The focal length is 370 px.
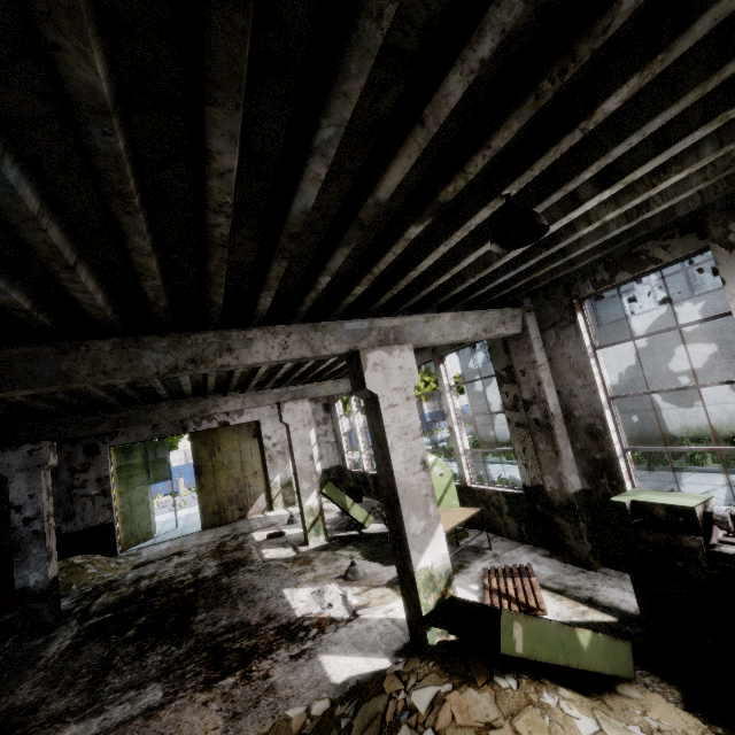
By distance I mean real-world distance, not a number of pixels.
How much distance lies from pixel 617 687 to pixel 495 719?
1613mm

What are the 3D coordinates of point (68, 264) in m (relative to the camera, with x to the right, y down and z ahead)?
(-2.14, -0.74, 2.63)

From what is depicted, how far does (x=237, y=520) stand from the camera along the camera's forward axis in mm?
15047

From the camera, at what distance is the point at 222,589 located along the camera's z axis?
317 inches

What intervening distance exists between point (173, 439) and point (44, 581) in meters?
36.8

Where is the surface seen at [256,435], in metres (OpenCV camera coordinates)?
(-4.85, 2.99, 16.09)

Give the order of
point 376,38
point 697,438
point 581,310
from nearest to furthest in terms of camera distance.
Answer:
1. point 376,38
2. point 581,310
3. point 697,438

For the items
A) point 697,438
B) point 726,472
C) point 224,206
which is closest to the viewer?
point 224,206

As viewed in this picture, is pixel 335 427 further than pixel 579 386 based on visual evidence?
Yes

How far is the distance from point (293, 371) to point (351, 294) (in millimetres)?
5443

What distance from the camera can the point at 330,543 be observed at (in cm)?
970

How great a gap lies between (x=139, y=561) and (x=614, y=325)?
19.3 m

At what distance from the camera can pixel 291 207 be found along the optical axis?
2488mm

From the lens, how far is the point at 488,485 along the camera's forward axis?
8.18 metres

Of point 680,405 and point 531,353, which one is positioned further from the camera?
point 680,405

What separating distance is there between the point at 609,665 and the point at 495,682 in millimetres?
1331

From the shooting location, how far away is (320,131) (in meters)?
1.90

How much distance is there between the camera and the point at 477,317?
588 centimetres

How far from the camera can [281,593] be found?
286 inches

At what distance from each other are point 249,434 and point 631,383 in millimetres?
15802

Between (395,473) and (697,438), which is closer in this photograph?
(395,473)

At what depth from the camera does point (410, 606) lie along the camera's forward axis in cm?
481

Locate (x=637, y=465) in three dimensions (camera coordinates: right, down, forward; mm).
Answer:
(8153, 2960, 11078)
